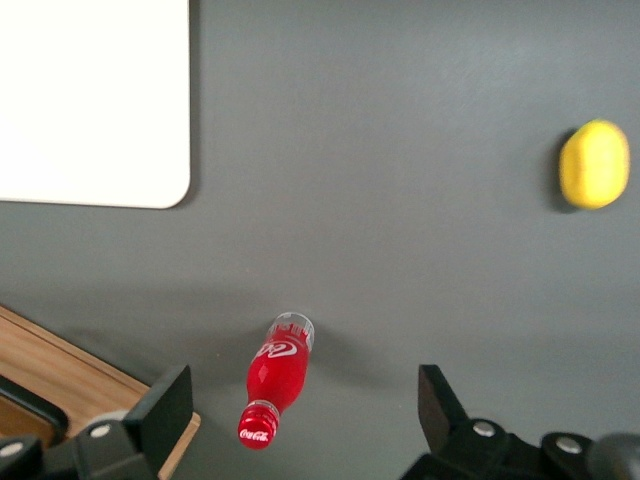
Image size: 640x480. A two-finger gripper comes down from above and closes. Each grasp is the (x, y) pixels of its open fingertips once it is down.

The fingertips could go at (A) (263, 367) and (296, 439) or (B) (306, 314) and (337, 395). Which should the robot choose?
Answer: A

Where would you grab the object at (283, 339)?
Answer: [[238, 377], [273, 445]]

